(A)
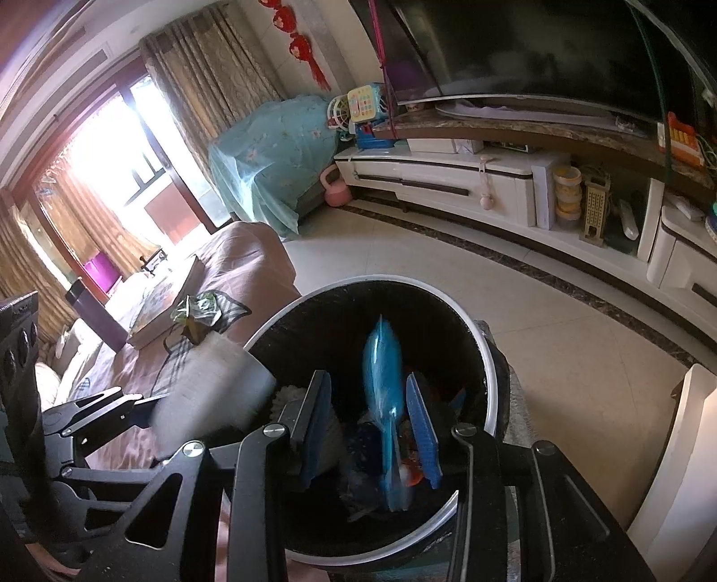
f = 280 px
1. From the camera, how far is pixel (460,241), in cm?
101.9 centimetres
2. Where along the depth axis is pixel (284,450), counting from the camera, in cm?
7.3 centimetres
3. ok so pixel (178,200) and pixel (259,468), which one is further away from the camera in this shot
Pixel (178,200)
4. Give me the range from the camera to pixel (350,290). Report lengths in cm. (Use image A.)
22.6 centimetres
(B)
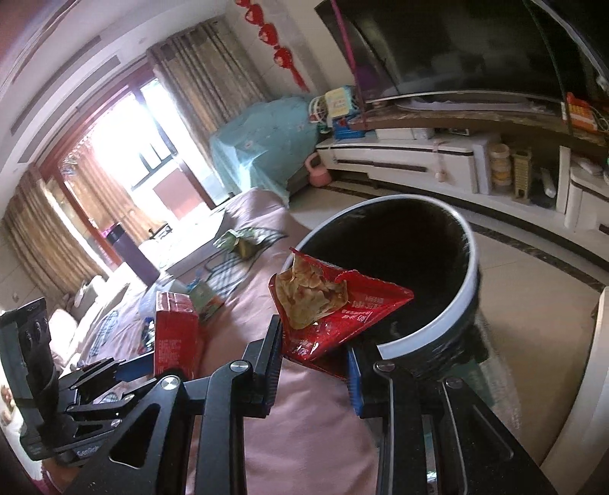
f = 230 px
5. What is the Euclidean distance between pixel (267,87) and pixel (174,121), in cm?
110.1 centimetres
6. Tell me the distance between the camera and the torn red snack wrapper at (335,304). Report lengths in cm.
11.4 centimetres
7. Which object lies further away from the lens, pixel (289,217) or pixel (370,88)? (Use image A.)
Pixel (289,217)
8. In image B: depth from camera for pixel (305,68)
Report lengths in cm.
134.7 centimetres
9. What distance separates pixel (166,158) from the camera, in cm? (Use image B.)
310.8 centimetres
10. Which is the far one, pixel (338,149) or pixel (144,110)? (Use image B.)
Pixel (144,110)
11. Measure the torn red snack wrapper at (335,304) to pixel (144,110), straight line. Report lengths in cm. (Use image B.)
293.2 centimetres
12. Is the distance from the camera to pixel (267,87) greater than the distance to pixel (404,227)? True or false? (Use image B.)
True
